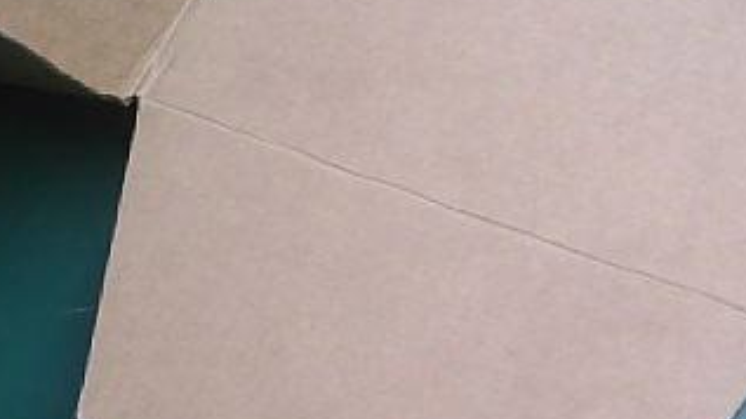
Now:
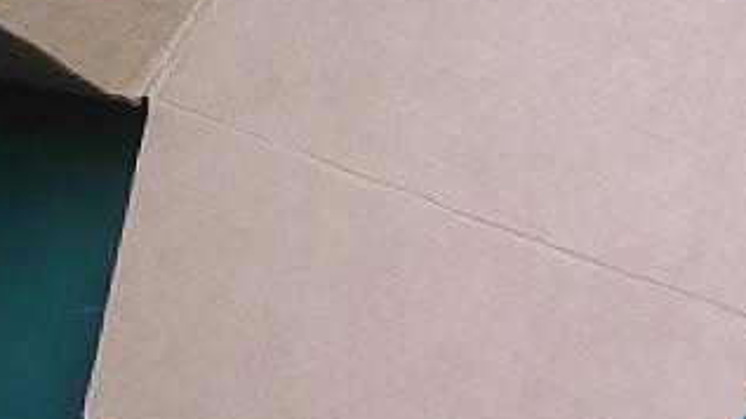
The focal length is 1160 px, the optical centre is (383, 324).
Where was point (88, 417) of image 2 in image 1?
[81, 417]
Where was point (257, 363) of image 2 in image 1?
[251, 361]
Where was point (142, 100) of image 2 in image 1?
[132, 99]
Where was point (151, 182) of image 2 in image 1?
[143, 181]
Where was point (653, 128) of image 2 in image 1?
[644, 121]
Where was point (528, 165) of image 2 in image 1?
[519, 160]
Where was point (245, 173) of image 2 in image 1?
[237, 171]
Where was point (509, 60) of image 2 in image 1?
[499, 55]
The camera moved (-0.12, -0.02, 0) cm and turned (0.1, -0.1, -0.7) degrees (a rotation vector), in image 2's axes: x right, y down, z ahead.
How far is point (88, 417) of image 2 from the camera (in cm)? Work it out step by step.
In image 1: (81, 417)
Lens distortion: small
Corrected for the turn = (81, 417) rotated by (-0.1, 0.1, 0.7) degrees = (82, 415)
Shift in x = 82 − 88 = -6 px, too small to triangulate
Depth ≈ 27.7 cm
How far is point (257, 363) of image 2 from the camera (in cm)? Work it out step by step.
In image 1: (251, 361)
Lens distortion: small
Corrected for the turn = (251, 361) rotated by (-0.1, 0.1, 0.7) degrees = (253, 361)
Shift in x = 253 − 257 = -4 px, too small to triangulate
Depth ≈ 28.3 cm
